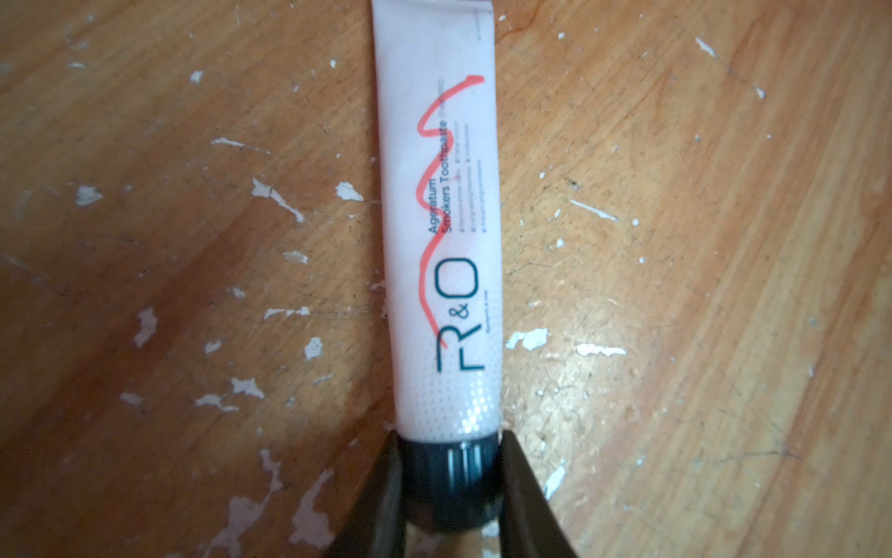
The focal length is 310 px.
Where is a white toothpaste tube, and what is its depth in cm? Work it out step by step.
Position in the image: (442, 242)
Edges: (386, 267), (501, 261)
Size in the image = sqrt((501 - 386)^2 + (267 - 261)^2) = 115 px
Actual size ≈ 3.4 cm
Depth = focal length * actual size / size in the image = 310 * 3.4 / 115 = 9.2 cm
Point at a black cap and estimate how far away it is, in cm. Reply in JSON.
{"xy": [449, 478], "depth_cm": 7.9}
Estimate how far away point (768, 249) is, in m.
0.135
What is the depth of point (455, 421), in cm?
8.1
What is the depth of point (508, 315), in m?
0.112
